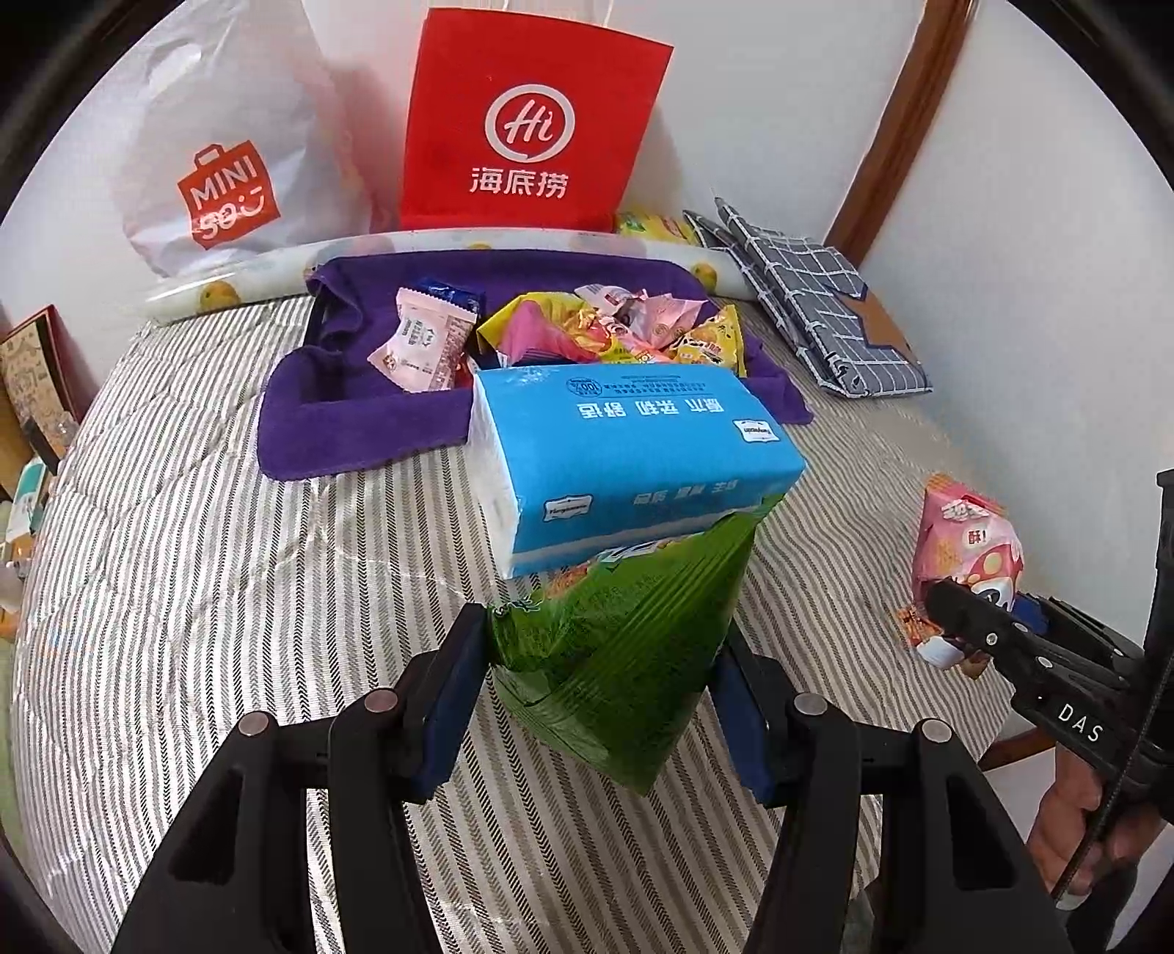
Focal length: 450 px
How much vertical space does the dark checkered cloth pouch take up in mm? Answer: It's 84 mm tall.
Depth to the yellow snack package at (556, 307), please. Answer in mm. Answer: The yellow snack package at (556, 307) sits about 258 mm away.
